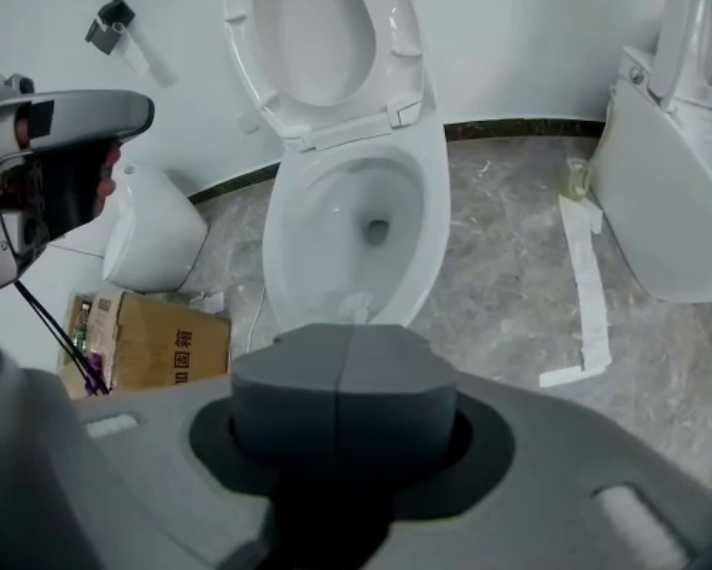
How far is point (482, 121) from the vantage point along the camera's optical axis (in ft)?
2.106

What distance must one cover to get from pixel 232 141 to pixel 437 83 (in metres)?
0.947

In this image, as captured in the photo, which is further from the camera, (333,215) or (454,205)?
(454,205)

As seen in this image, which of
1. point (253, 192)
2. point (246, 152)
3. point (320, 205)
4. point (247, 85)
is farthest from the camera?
point (253, 192)

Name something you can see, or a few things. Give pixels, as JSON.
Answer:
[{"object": "seat", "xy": [324, 17]}]

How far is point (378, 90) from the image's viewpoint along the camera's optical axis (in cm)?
30.5

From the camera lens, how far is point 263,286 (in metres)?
0.874

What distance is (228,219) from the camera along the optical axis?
1.105 meters

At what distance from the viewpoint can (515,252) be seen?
589 millimetres

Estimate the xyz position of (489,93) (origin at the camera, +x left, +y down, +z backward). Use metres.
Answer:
(-0.503, -0.681, -0.525)

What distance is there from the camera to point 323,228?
529 millimetres

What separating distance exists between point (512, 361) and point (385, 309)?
1.648ft

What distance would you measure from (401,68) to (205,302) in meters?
1.191

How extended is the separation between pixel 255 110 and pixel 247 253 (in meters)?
0.655

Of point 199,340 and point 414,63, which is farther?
point 199,340

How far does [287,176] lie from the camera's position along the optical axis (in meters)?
0.437

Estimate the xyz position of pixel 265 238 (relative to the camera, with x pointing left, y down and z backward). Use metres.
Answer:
(0.179, -0.090, -0.393)

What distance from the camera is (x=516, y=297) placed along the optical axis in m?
0.561
